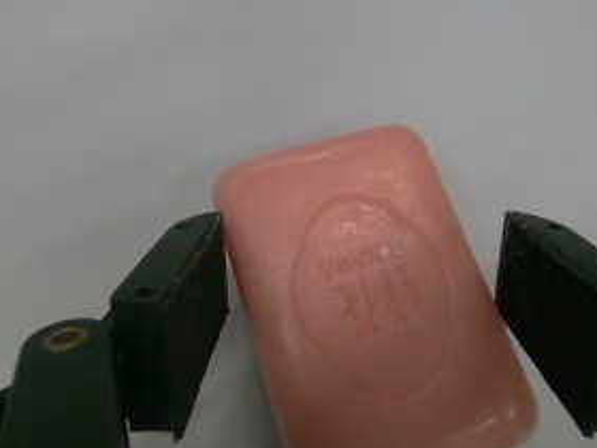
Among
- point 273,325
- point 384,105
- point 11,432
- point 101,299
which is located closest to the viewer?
point 11,432

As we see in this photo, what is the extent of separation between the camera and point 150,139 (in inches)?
5.29

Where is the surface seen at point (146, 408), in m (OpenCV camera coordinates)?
(-0.023, 0.027, 0.069)

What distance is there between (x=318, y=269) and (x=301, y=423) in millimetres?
30

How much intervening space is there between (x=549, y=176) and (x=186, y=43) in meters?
0.119

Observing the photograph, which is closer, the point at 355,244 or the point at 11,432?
the point at 11,432

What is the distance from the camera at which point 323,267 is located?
9.7cm

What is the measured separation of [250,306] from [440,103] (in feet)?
0.308

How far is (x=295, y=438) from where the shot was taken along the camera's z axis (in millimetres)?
91

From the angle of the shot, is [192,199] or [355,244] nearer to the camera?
[355,244]

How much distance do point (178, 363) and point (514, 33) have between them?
14.9 centimetres

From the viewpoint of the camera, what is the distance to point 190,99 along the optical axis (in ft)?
0.456

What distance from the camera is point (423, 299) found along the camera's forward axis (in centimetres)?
9.6

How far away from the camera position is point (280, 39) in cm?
14.7

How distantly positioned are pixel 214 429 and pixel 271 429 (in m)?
0.014

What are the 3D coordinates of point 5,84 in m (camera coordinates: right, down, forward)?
(-0.087, -0.042, 0.138)

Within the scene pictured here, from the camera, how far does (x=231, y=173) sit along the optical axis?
92 millimetres

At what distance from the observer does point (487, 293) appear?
85 millimetres

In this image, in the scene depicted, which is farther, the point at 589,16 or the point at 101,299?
the point at 589,16

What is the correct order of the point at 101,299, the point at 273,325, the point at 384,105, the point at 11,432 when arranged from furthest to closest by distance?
the point at 384,105
the point at 101,299
the point at 273,325
the point at 11,432

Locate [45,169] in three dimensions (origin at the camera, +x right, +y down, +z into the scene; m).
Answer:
(-0.071, -0.015, 0.131)

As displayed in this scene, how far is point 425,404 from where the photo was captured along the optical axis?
0.300 ft

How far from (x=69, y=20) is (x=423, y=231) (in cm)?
12.8
